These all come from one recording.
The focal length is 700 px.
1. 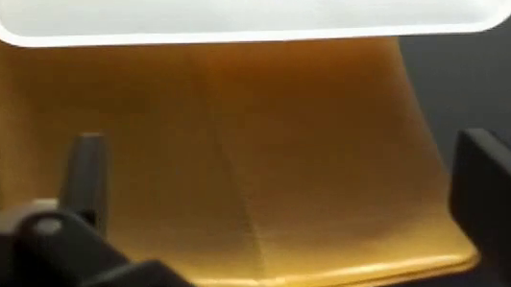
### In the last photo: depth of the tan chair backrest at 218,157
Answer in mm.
533

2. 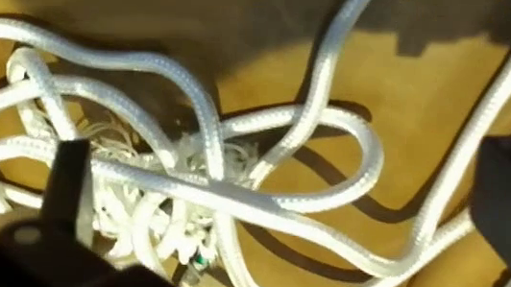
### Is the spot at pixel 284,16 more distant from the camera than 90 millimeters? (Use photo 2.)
Yes

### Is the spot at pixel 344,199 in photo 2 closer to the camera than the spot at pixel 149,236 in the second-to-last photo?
Yes

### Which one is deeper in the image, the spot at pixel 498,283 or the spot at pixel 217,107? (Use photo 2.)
spot at pixel 498,283

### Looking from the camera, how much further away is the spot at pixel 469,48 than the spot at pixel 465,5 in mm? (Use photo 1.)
709

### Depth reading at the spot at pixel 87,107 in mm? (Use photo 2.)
240

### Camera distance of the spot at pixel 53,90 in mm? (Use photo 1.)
509

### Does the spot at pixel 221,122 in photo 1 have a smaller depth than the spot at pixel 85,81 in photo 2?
No

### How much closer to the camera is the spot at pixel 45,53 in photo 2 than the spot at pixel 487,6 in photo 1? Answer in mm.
318

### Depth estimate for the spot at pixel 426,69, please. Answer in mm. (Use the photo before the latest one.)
1252

